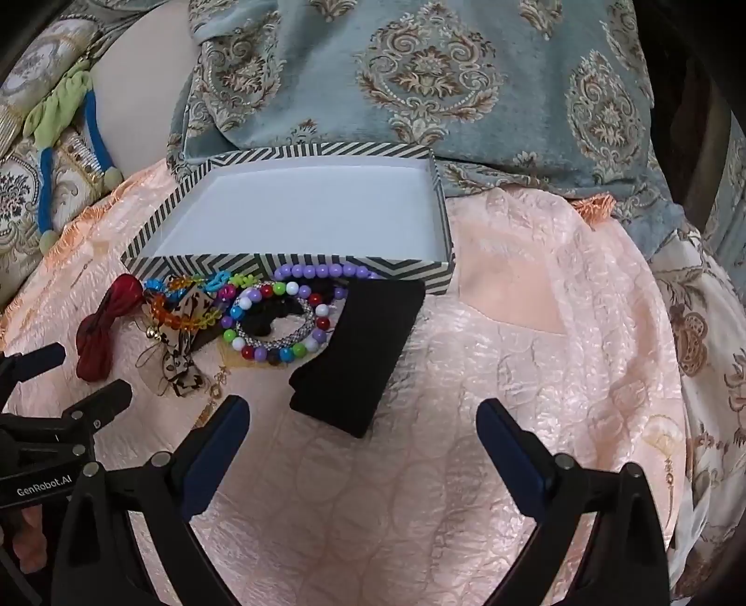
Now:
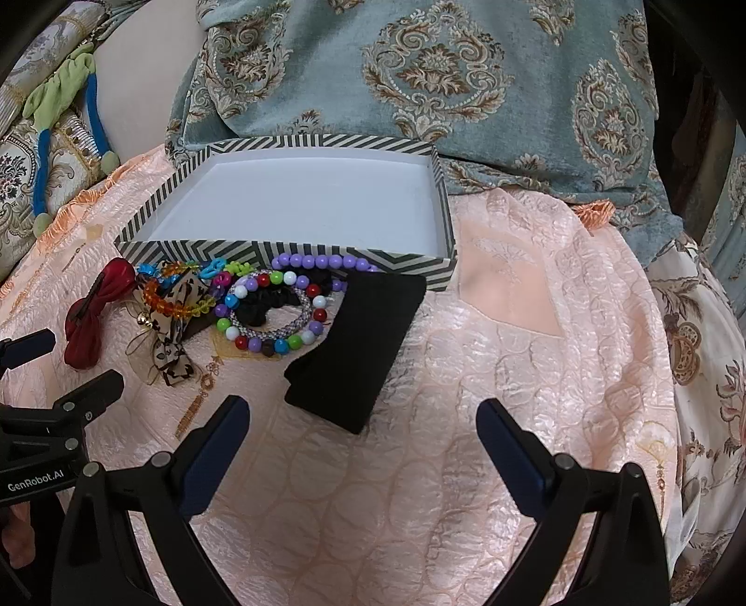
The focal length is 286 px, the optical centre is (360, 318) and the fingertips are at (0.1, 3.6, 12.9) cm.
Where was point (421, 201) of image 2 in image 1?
[420, 205]
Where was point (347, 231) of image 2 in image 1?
[346, 239]
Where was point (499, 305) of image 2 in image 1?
[500, 305]
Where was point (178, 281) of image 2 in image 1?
[185, 295]
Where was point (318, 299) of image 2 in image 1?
[320, 307]
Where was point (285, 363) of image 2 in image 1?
[290, 371]
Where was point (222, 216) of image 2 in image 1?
[225, 229]
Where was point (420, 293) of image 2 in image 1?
[420, 297]
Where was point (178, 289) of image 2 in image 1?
[184, 303]
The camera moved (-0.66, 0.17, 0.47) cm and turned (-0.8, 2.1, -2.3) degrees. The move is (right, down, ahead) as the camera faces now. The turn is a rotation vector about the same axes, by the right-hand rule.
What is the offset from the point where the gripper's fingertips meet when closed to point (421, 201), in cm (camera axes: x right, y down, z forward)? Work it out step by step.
In image 1: (420, 205)
Lens distortion: small
Without the rotation = (420, 205) rotated by (0.8, -2.1, 2.3) degrees = (414, 203)
Disparity in x = 414 - 421 = -7 px, too small to triangulate
Depth by eye ≈ 29.2 cm
Right of the camera ≈ 6.8 cm
Down from the camera ≈ -13.0 cm
From the fingertips = (right, down, depth) - fingertips = (6.8, -13.0, 29.2) - (0.1, 3.6, 12.9) = (6.7, -16.6, 16.3) cm
Would closing now pinch that exact spot? no
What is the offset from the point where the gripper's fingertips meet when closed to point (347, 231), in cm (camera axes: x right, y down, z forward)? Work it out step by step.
In image 1: (346, 239)
Lens distortion: small
Without the rotation = (346, 239) rotated by (0.8, -2.1, 2.3) degrees = (339, 234)
Disparity in x = 339 - 347 = -8 px, too small to triangulate
Depth by eye ≈ 25.9 cm
Right of the camera ≈ -1.3 cm
Down from the camera ≈ -8.2 cm
From the fingertips = (right, down, depth) - fingertips = (-1.3, -8.2, 25.9) - (0.1, 3.6, 12.9) = (-1.4, -11.8, 13.0) cm
Would closing now pinch that exact spot? no
